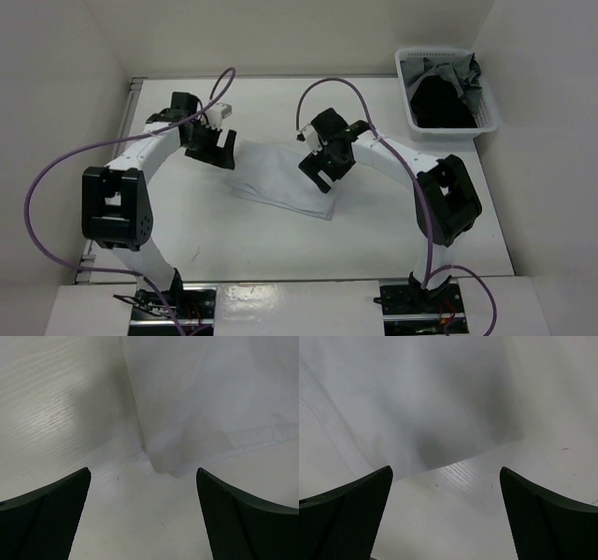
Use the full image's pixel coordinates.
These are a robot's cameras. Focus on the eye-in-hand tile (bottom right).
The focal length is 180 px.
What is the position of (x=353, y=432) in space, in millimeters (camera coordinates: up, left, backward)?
(15, 103, -190)

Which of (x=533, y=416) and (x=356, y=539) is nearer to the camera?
(x=356, y=539)

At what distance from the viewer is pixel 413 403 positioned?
0.581 ft

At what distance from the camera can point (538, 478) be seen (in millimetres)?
236

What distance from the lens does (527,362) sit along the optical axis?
0.163m

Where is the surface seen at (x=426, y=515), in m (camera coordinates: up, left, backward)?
(-0.098, 0.038, -0.261)

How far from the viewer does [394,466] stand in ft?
0.705

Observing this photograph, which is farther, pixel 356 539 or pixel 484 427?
pixel 484 427

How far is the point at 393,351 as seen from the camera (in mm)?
149

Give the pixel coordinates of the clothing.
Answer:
[416, 396]

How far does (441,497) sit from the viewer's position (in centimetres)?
24.5

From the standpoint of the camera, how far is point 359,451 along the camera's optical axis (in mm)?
202

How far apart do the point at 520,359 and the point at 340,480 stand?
23.9cm

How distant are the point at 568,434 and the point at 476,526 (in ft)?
0.599

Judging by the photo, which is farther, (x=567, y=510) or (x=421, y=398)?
(x=421, y=398)

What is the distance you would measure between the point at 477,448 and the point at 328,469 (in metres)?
0.176

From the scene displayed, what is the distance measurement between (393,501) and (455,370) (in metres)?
0.184

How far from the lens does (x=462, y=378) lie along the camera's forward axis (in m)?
0.167
